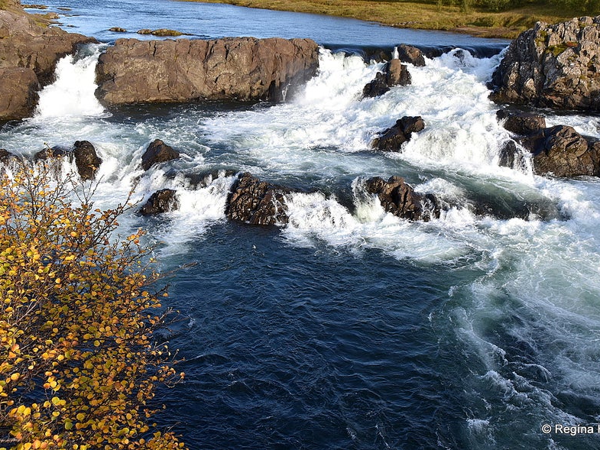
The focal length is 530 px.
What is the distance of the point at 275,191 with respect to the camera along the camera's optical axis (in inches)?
1249

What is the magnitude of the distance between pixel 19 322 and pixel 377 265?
59.0 ft

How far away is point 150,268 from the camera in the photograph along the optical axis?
79.1 ft

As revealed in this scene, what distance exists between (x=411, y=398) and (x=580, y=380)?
6193mm

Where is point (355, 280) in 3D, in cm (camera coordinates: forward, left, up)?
(2527, -265, -265)

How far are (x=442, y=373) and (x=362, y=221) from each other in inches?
514

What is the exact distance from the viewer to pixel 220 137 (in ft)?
139

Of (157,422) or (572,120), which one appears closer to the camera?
(157,422)

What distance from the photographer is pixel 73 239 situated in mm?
14222

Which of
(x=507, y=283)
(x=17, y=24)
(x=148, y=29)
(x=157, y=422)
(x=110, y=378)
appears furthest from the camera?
(x=148, y=29)

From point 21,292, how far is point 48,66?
47.0 m

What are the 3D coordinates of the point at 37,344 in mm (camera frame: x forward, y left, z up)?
(12009, 5875, -2682)

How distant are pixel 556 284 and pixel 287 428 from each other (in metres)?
15.0

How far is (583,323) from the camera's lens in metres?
22.0

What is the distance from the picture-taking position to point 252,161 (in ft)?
123

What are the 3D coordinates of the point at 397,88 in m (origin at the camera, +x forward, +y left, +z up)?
(51.11, -9.34, 13.16)

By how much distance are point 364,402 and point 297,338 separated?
13.8 feet

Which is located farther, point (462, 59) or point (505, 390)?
point (462, 59)

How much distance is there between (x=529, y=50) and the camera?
157ft

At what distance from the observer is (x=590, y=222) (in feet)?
99.7

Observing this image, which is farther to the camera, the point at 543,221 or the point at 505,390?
the point at 543,221

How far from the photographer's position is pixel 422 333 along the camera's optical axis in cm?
2167

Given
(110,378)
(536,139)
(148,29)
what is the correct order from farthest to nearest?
(148,29) → (536,139) → (110,378)
